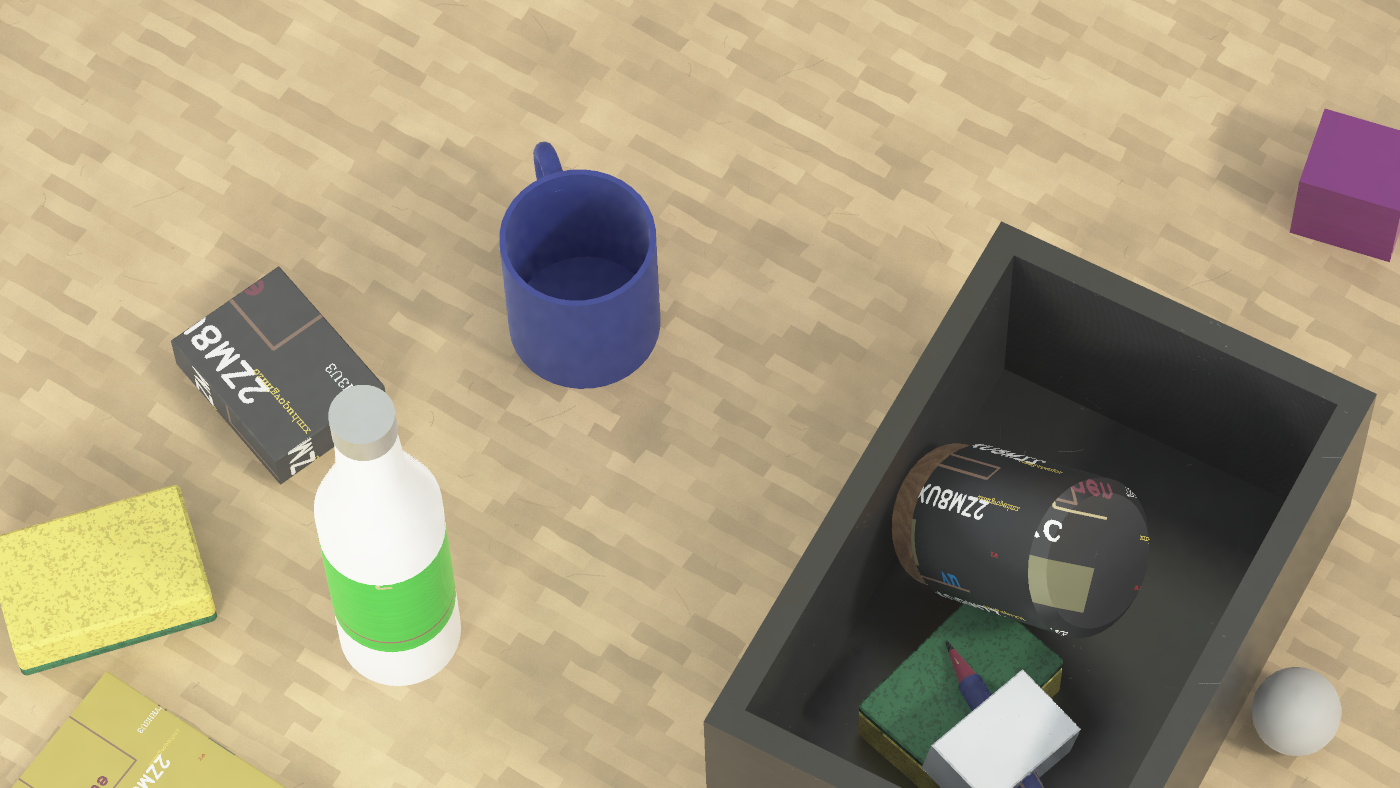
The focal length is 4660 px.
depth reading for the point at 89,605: 2.27 meters
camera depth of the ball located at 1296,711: 2.22 meters
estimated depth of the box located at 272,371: 2.33 meters
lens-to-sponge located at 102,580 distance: 2.28 meters
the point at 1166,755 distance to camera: 2.13 meters
